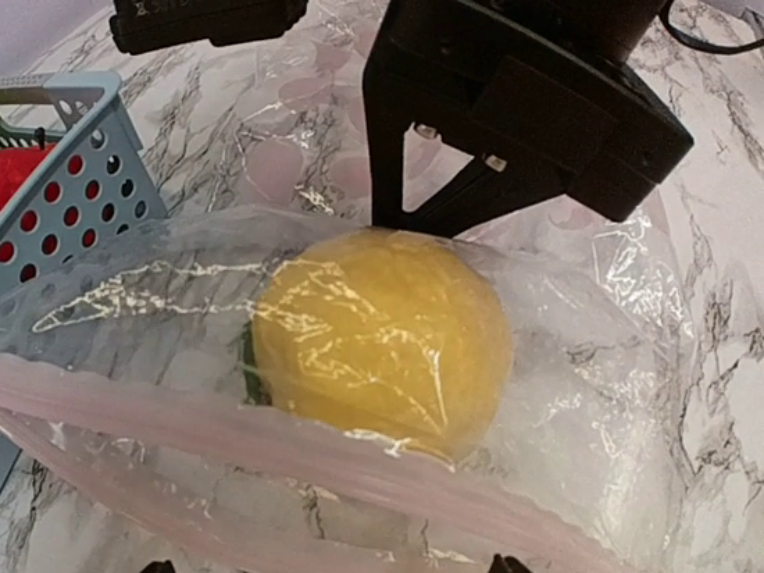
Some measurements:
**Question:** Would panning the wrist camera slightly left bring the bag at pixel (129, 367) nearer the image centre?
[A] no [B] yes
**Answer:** B

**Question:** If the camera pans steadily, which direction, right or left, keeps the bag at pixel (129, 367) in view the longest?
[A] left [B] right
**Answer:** A

